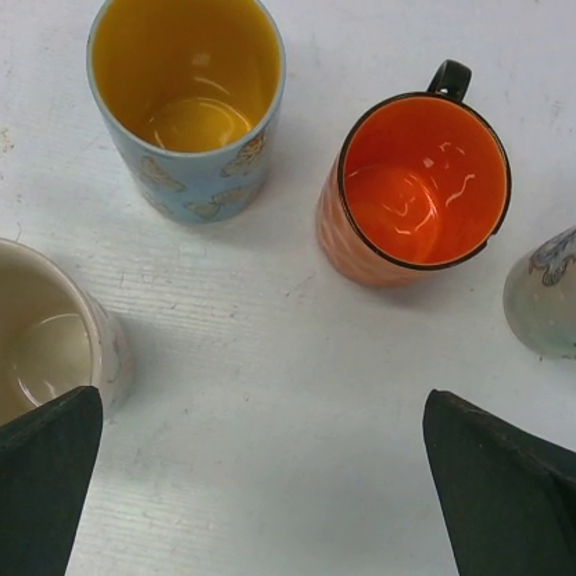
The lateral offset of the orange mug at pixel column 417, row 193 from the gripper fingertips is 0.093 metres right.
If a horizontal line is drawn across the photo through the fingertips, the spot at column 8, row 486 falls below it.
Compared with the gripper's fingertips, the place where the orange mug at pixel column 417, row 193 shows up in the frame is higher.
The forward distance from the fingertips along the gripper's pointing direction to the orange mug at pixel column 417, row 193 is 0.205 metres.
